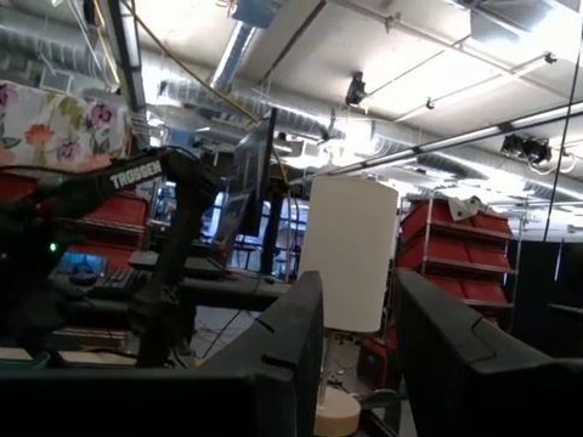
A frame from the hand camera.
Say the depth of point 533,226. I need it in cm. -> 469
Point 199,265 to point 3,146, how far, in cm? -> 174
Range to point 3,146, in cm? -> 224
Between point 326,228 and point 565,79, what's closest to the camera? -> point 326,228
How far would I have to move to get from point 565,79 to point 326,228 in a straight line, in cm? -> 420
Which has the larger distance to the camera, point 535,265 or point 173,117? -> point 173,117
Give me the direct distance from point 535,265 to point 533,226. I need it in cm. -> 147
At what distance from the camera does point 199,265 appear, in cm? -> 121
